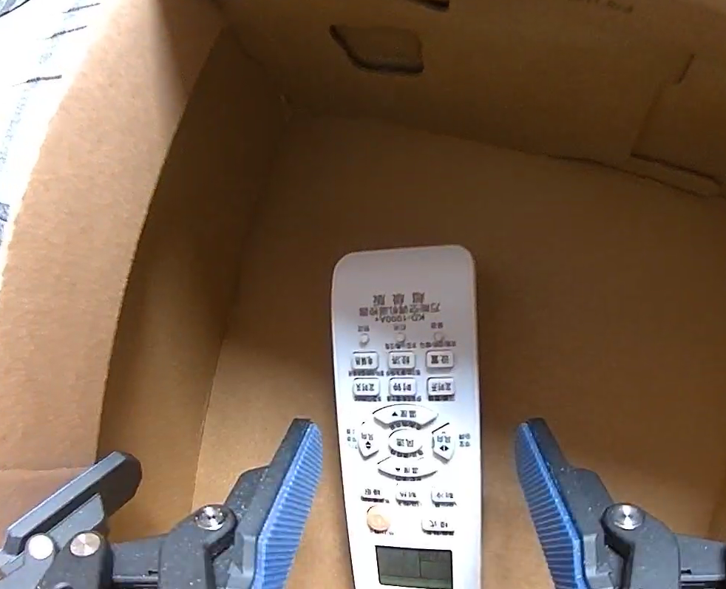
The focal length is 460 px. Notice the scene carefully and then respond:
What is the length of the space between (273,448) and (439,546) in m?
0.076

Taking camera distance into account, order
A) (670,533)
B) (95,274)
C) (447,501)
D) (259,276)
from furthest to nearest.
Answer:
(259,276) > (447,501) > (95,274) > (670,533)

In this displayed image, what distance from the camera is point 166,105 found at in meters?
0.118

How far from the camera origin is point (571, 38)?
0.092 meters

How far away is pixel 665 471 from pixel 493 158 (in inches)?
5.17

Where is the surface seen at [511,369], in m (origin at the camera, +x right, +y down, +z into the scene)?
(0.050, 0.026, 0.148)

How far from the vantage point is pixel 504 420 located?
147mm

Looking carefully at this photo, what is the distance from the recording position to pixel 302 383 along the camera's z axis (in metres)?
0.172

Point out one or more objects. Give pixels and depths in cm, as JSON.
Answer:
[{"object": "open cardboard box", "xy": [83, 317], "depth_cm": 11.0}, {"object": "white remote control", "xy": [404, 428], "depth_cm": 13.9}]

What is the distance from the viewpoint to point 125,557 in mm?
71

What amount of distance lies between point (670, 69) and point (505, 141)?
0.073 m

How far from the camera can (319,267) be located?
0.174 m

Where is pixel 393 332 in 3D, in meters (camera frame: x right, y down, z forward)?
(0.009, 0.012, 0.141)

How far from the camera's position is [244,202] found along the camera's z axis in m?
0.175

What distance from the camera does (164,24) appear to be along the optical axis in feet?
0.347

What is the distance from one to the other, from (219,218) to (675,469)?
190 millimetres

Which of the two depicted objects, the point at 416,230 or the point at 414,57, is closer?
the point at 414,57

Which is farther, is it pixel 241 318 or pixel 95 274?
pixel 241 318
